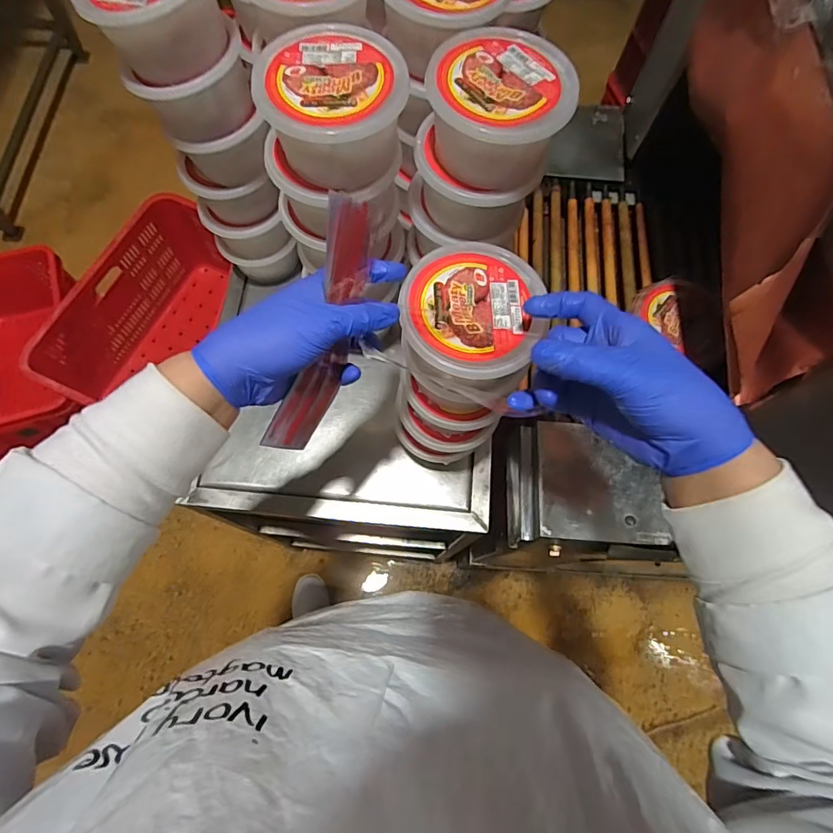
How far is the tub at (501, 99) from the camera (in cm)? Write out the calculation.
Edge pixels: (498, 26), (498, 191)
Actual size ≈ 13.7 cm
Size in the image = 191 − 26 = 165 px
Focal length ≈ 490 px
Distance = focal length × actual size ÷ size in the image = 490 × 13.7 ÷ 165 = 40.7 cm
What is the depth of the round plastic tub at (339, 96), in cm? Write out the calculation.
Edge pixels: (330, 23), (330, 189)
Actual size ≈ 13.7 cm
Size in the image = 189 − 23 = 166 px
Distance = focal length × actual size ÷ size in the image = 490 × 13.7 ÷ 166 = 40.4 cm
